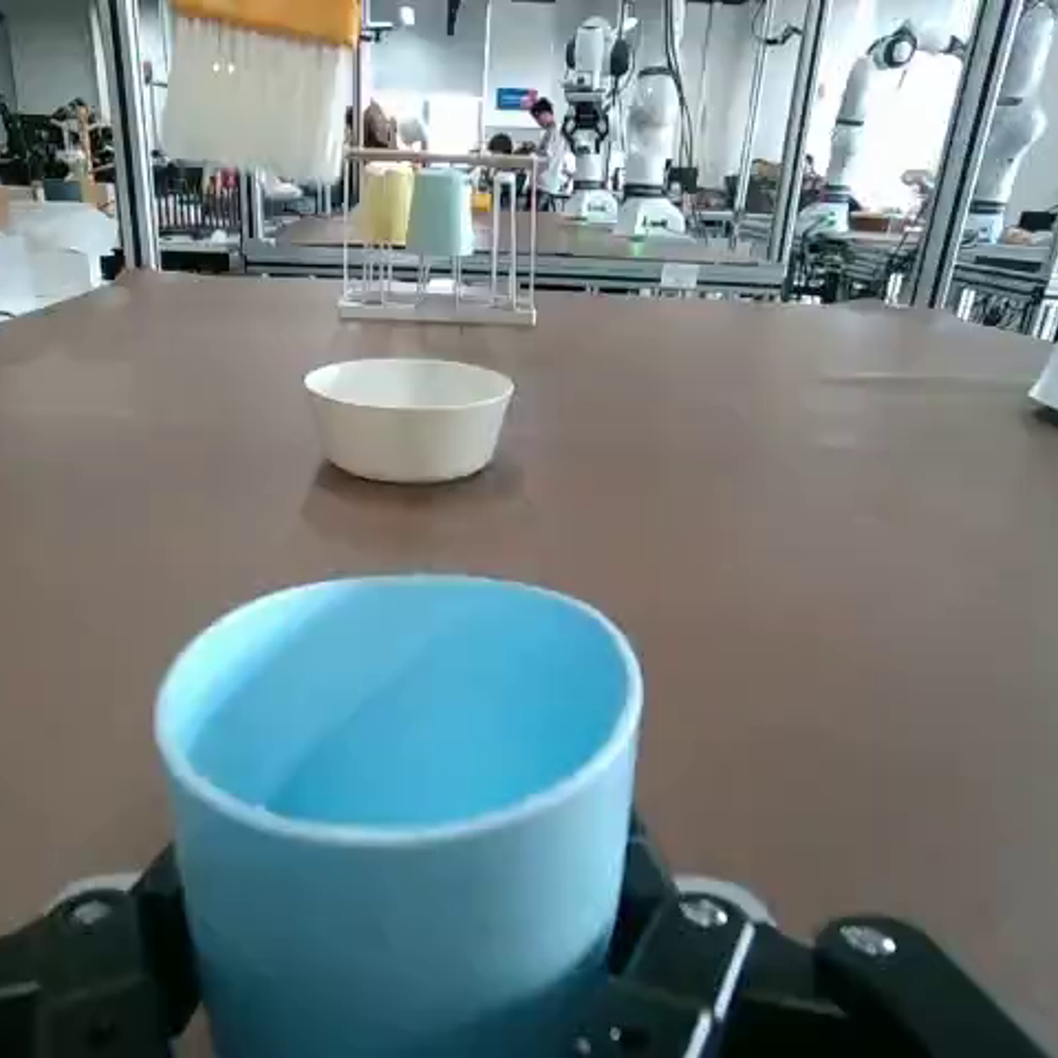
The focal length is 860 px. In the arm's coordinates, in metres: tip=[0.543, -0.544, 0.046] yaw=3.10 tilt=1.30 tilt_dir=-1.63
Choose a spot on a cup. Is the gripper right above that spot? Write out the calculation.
Cup: pixel (404, 796)
Where the gripper would land: (424, 1004)
Offset right in the image ≈ -0.005 m
Offset up in the image ≈ 0.006 m
Image right, in the arm's axes = (cos(yaw), sin(yaw)) = (cos(3.10), sin(3.10)) = (-0.999, 0.042)
Image up, in the arm's axes = (-sin(yaw), cos(yaw)) = (-0.042, -0.999)
Move = offset right × image right + offset up × image up = -0.005 × (-0.999, 0.042) + 0.006 × (-0.042, -0.999) = (0.005, -0.006) m
Goal = tip + move = (0.543, -0.544) + (0.005, -0.006) = (0.548, -0.550) m
Length of the move = √(0.005² + (-0.006)²) = 0.008 m
Lined up (within 0.02 m)? 0.008 < 0.02, so yes
